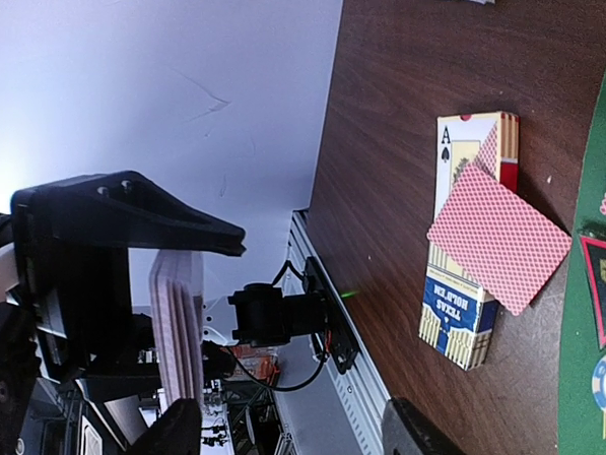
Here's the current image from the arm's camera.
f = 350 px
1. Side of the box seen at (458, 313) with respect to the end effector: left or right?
Right
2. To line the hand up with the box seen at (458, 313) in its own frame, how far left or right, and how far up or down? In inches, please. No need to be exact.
Right 5 in, down 2 in
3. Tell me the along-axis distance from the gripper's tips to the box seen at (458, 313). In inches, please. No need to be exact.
5 in
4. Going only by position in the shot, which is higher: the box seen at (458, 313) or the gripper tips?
The box seen at (458, 313)
